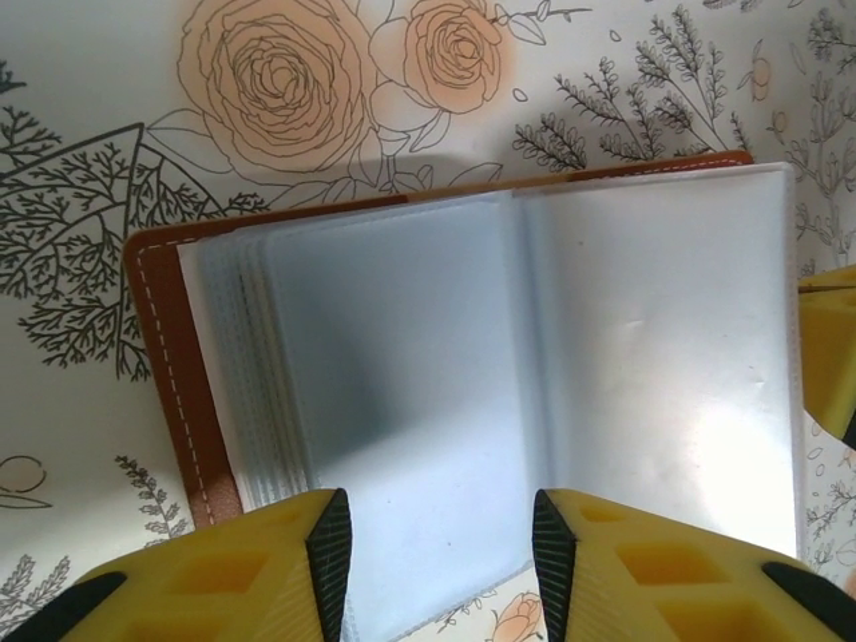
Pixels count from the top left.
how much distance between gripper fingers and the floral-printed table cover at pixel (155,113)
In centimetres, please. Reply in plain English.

The floral-printed table cover sits 9.1 cm from the gripper's fingertips.

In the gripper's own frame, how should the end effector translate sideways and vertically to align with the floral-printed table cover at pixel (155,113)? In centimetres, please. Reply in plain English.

Aligning the claw with the floral-printed table cover at pixel (155,113) in the gripper's frame takes 5.4 cm to the left and 6.5 cm up.

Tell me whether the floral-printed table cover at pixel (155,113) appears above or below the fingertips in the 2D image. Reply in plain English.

The floral-printed table cover at pixel (155,113) appears above the fingertips in the 2D image.

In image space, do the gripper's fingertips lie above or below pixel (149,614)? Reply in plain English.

In the image, the gripper's fingertips are above pixel (149,614).

